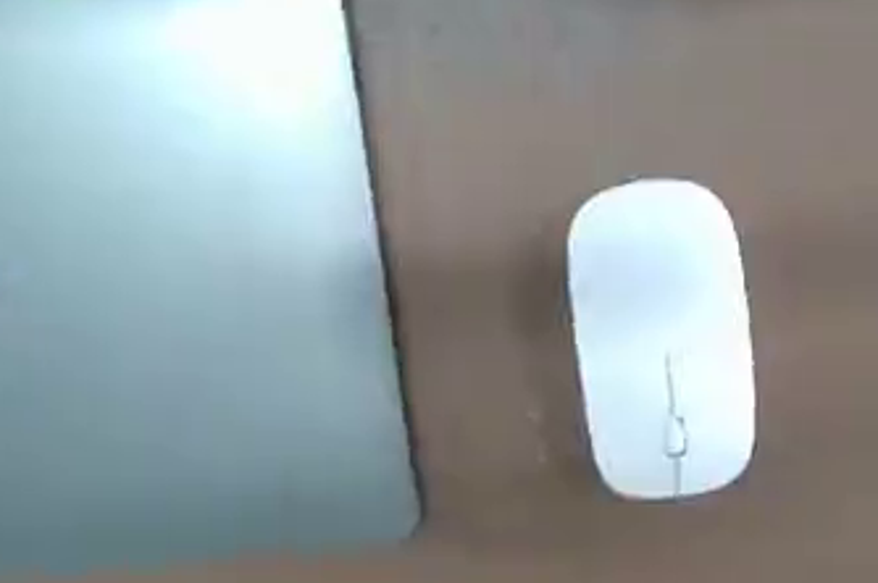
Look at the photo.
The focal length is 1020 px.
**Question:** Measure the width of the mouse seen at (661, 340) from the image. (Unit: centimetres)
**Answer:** About 6.0 centimetres, judging by the image.

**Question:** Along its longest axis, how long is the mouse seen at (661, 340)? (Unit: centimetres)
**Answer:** Estimated 11.3 centimetres.

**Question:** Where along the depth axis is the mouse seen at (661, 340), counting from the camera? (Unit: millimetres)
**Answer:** Its depth is about 348 millimetres.

